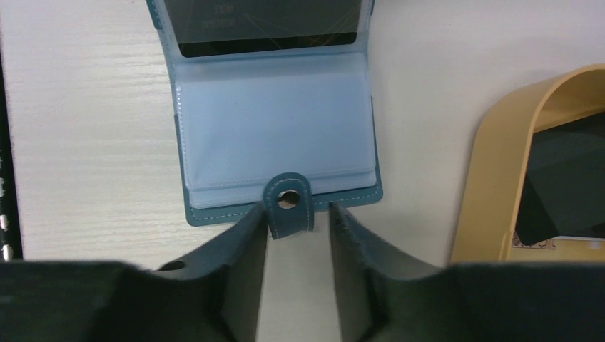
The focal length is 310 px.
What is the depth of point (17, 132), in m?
0.15
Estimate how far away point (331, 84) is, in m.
0.15
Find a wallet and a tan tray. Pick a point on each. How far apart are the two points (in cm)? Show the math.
Wallet: at (267, 57), depth: about 15.2 cm
Tan tray: at (563, 99), depth: about 16.8 cm
Difference in the image plane: about 16.2 cm
Depth difference = 16.8 - 15.2 = 1.6 cm
Straight-line distance = sqrt(difference in the image plane^2 + depth difference^2) = sqrt(16.2^2 + 1.6^2) = 16.3 cm
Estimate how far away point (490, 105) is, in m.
0.18
